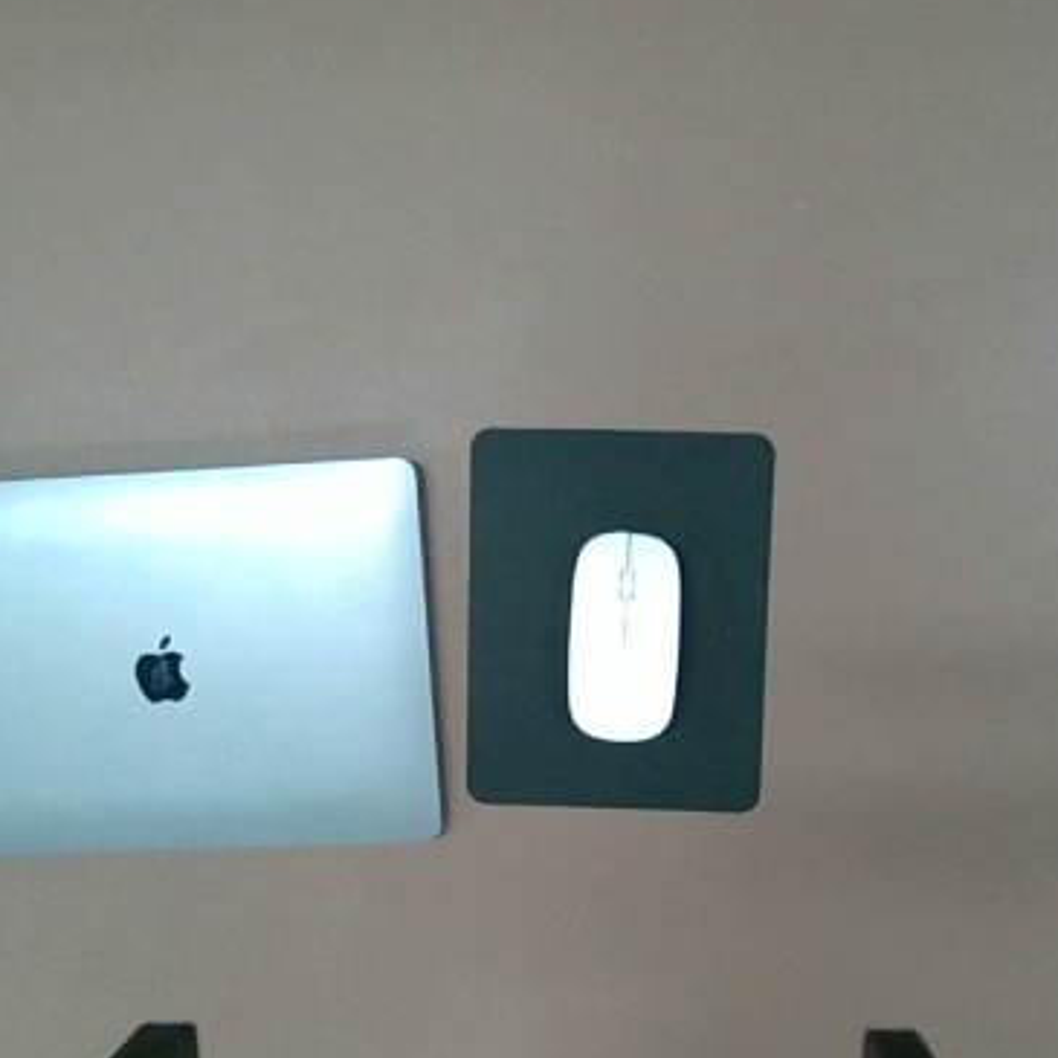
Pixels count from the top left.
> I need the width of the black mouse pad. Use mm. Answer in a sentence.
To fit around the black mouse pad, the fingers should spread 161 mm.
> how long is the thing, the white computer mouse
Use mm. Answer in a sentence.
Physically, the white computer mouse is about 112 mm in length.
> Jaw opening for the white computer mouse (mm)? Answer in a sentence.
Side to side, the width of the white computer mouse is about 58 mm.
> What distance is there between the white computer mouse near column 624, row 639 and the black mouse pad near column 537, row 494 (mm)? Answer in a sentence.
The black mouse pad near column 537, row 494 lies at a distance from the white computer mouse near column 624, row 639 of about 93 mm.
